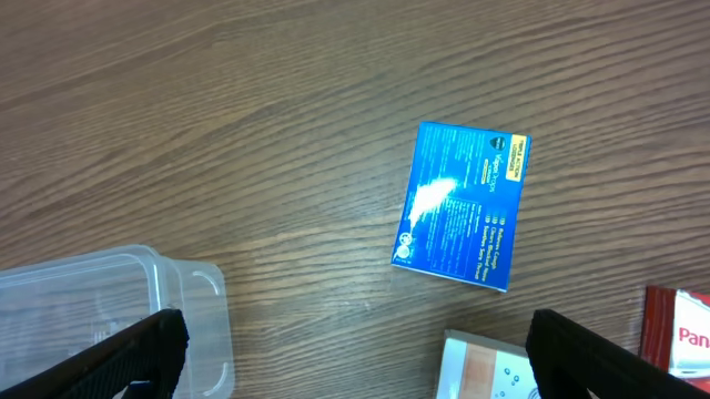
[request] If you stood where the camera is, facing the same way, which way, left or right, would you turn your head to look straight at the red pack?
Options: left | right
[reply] right
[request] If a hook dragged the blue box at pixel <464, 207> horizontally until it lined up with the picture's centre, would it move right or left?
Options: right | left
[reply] left
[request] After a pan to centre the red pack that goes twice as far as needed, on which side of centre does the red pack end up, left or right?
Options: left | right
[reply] left
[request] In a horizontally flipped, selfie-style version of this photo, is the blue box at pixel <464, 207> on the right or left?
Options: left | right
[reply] left
